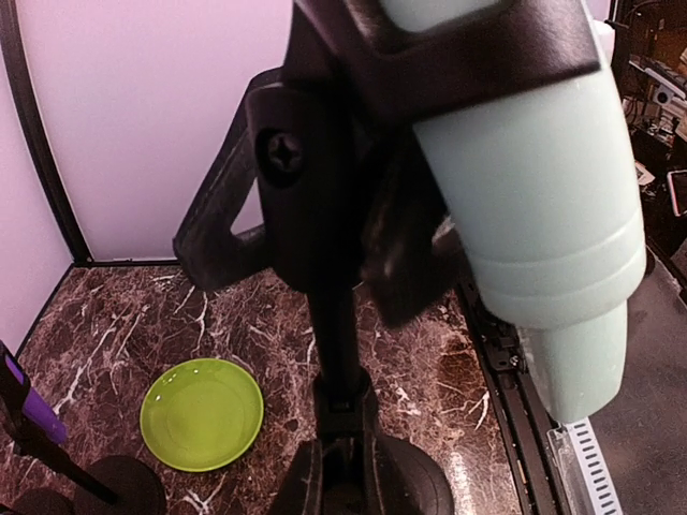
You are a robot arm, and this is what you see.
The estimated depth of point 201,173 from the camera is 23 inches.
Of point 340,485 and point 341,376, the one farther from the camera is point 341,376.
In the depth comparison of point 116,17 and point 146,153, the closer one is point 116,17.
In camera coordinates, point 188,28 has a depth of 17 inches.
The range from the camera to point 271,19 is 17 inches.
